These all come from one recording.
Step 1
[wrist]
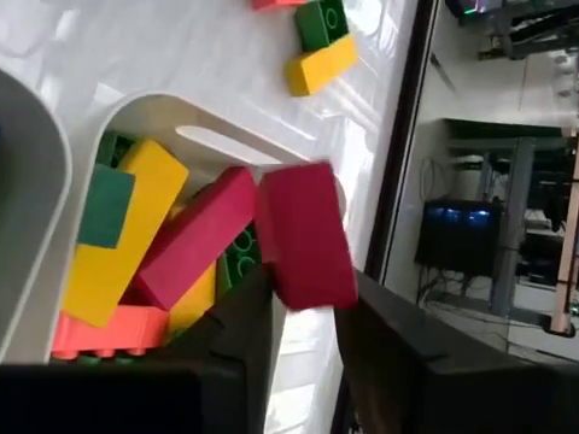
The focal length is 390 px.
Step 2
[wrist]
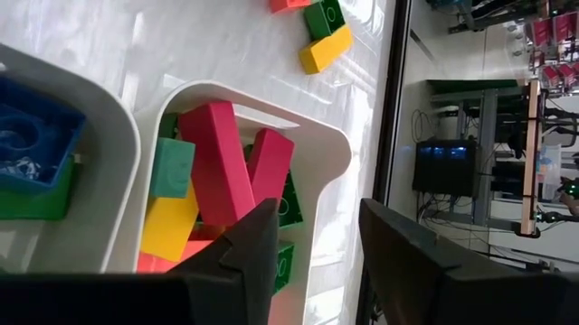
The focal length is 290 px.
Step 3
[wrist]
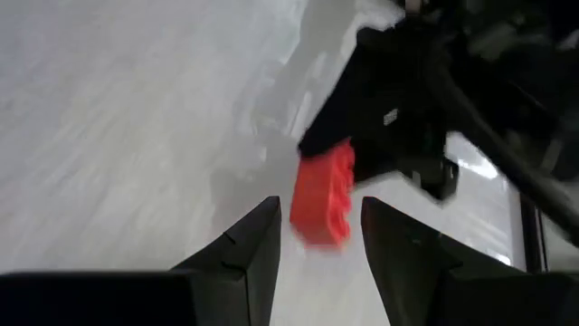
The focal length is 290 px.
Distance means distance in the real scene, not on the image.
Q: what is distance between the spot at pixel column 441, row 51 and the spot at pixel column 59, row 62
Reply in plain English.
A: In the real scene, the spot at pixel column 441, row 51 and the spot at pixel column 59, row 62 are separated by 0.27 m, point to point.
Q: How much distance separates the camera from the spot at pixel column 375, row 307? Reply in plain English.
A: The estimated depth of the spot at pixel column 375, row 307 from the camera is 0.28 m.
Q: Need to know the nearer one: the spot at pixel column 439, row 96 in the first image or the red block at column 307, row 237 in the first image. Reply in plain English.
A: Weighing the spot at pixel column 439, row 96 in the first image against the red block at column 307, row 237 in the first image for camera distance, the nearer is the red block at column 307, row 237 in the first image.
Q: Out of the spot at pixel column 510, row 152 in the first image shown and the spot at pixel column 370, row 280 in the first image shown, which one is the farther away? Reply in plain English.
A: Of the pair the spot at pixel column 510, row 152 in the first image shown and the spot at pixel column 370, row 280 in the first image shown, the one farther out is the spot at pixel column 510, row 152 in the first image shown.
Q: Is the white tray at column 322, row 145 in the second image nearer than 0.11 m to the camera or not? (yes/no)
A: No.
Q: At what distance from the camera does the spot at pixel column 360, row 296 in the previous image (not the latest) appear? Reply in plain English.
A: The picture puts the spot at pixel column 360, row 296 in the previous image (not the latest) at a depth of 0.39 m.
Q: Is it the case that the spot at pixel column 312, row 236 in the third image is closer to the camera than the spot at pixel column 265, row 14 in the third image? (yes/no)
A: Yes.
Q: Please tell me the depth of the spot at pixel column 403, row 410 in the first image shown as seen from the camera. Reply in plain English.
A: The spot at pixel column 403, row 410 in the first image shown has a depth from the camera of 0.06 m.
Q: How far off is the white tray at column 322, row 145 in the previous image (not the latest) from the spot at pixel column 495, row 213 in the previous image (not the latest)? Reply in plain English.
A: In the real scene, the spot at pixel column 495, row 213 in the previous image (not the latest) and the white tray at column 322, row 145 in the previous image (not the latest) are separated by 3.30 m, point to point.
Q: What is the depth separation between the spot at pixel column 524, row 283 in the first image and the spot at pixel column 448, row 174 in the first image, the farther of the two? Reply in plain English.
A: Along the optical axis, the spot at pixel column 448, row 174 in the first image is offset behind the spot at pixel column 524, row 283 in the first image by 0.53 m.
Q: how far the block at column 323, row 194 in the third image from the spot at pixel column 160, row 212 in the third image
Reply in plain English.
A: The distance of the block at column 323, row 194 in the third image from the spot at pixel column 160, row 212 in the third image is about 0.14 m.
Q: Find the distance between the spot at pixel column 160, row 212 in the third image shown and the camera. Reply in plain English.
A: From where the picture was taken, the spot at pixel column 160, row 212 in the third image shown is about 0.23 m away.
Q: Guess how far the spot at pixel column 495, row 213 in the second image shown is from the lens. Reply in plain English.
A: The camera is separated from the spot at pixel column 495, row 213 in the second image shown by 2.81 m.
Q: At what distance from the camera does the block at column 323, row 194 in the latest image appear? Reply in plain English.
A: Seen from the camera, the block at column 323, row 194 in the latest image lies at a depth of 0.15 m.
